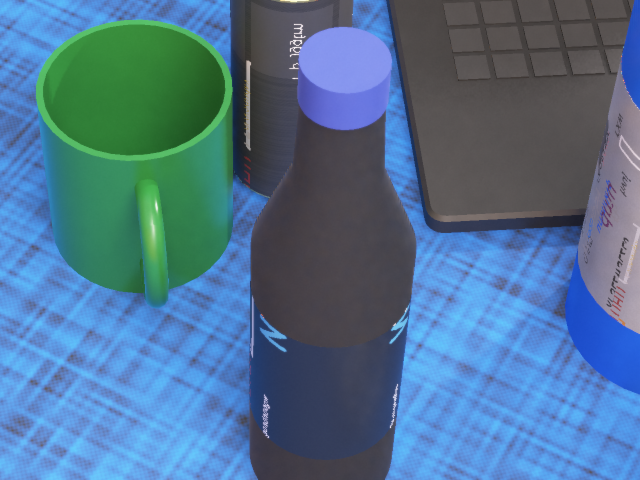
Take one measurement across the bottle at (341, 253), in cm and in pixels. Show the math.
True size ≈ 5.9 cm
Opposite edges: (251, 253), (415, 254)
Size in pixels = √((415 − 251)² + (254 − 253)²) = 164 px
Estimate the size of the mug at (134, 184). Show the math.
True size ≈ 12.0 cm
Opposite edges: (134, 20), (134, 292)
Size in pixels = 292 − 20 = 272 px
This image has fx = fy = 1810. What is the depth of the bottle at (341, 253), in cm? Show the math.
Distance from the camera = focal length × true size ÷ size in pixels = 1810 × 5.9 ÷ 164 = 65.1 cm
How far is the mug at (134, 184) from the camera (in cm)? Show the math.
Distance from the camera = focal length × true size ÷ size in pixels = 1810 × 12.0 ÷ 272 = 79.9 cm
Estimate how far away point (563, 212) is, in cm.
83.2
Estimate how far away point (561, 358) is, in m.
0.793
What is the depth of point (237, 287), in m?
0.812
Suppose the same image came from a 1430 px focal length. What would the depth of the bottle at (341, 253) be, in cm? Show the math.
Distance from the camera = focal length × true size ÷ size in pixels = 1430 × 5.9 ÷ 164 = 51.4 cm
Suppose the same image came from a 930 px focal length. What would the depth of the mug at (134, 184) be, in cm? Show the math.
Distance from the camera = focal length × true size ÷ size in pixels = 930 × 12.0 ÷ 272 = 41.0 cm
